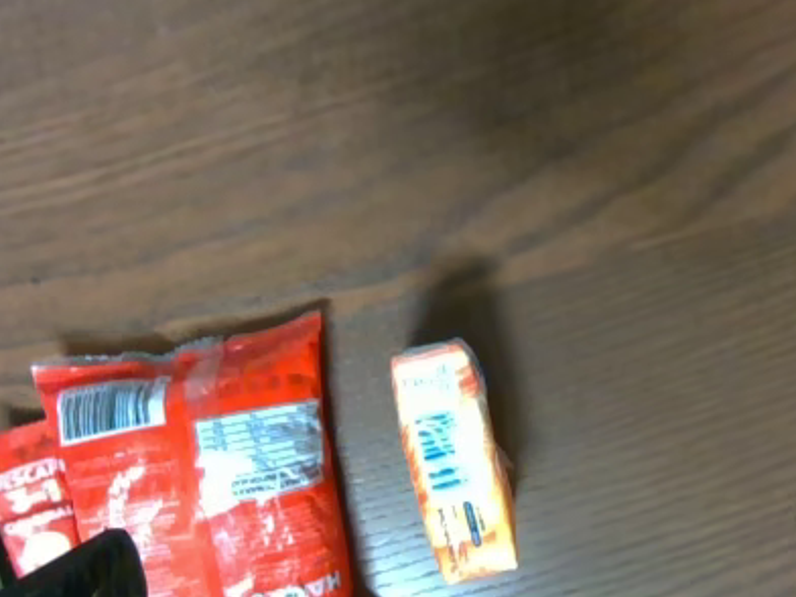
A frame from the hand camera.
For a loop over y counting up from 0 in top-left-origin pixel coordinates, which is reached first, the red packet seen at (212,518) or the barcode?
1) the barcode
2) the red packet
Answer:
1)
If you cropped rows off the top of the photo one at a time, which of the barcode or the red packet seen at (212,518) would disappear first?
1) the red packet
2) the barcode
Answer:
2)
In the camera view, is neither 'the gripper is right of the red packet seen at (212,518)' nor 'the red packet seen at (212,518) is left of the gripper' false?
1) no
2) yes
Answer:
2)
